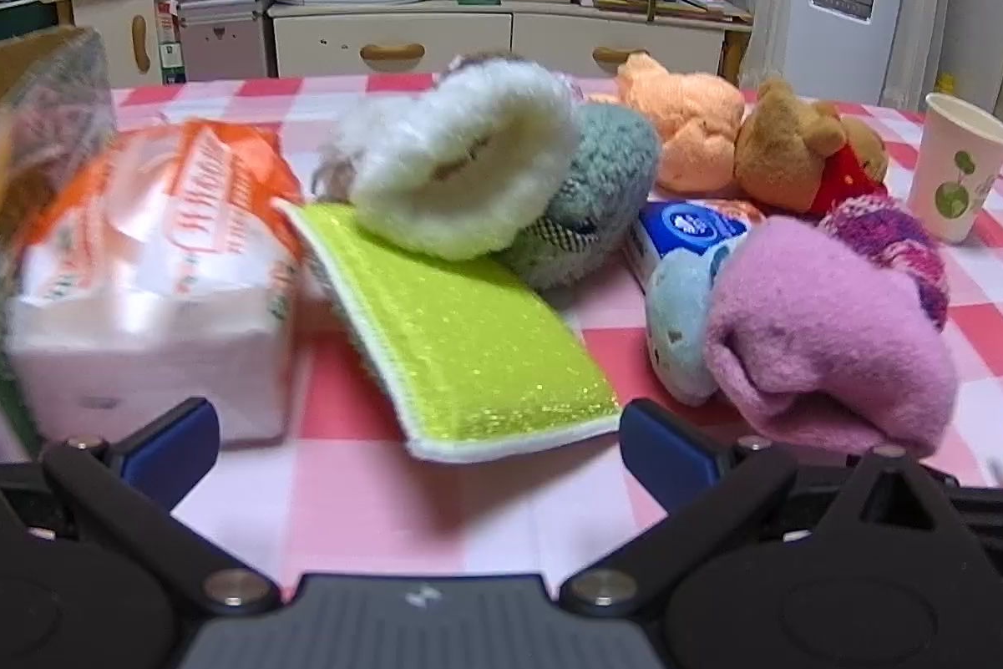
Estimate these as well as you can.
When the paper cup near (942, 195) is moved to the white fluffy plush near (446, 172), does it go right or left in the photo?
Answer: Left
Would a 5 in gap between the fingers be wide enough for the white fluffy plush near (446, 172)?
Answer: Yes
